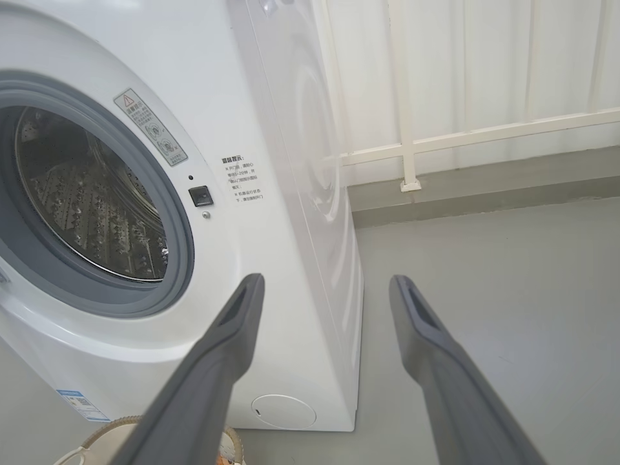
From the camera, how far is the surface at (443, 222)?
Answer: Approximately 108 centimetres.
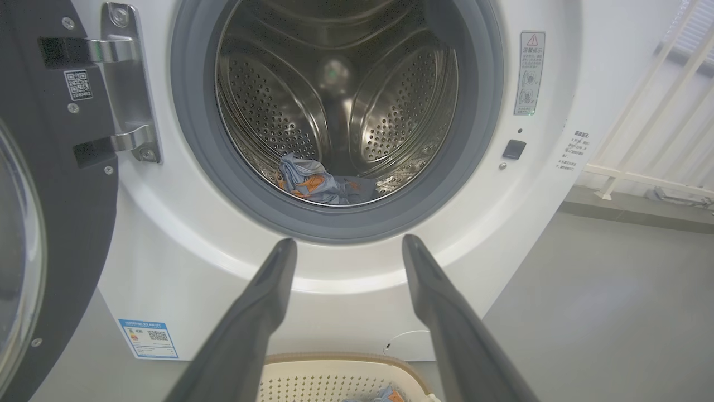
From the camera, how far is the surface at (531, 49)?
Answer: Approximately 26 centimetres.
